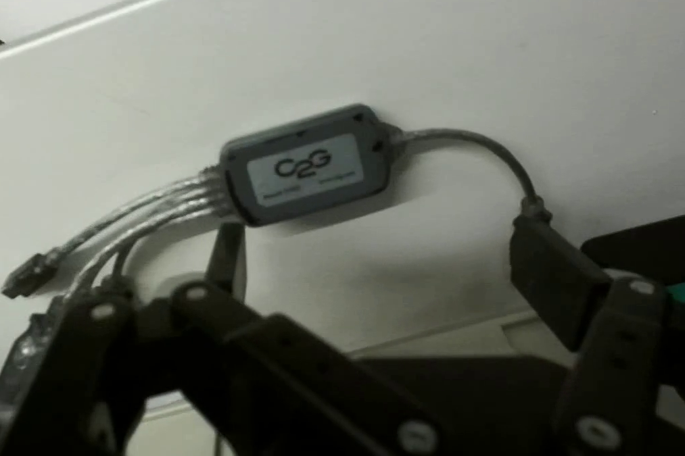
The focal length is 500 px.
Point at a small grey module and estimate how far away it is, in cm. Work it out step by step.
Location: (317, 167)
Opposite edges: (252, 185), (359, 155)
Apparent size = sqrt((359 - 252)^2 + (185 - 155)^2) = 111 px
True size: about 3.8 cm
Distance = focal length * true size / apparent size = 500 * 3.8 / 111 = 17.1 cm
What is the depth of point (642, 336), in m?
0.092
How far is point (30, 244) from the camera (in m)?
0.191
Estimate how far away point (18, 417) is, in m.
0.078
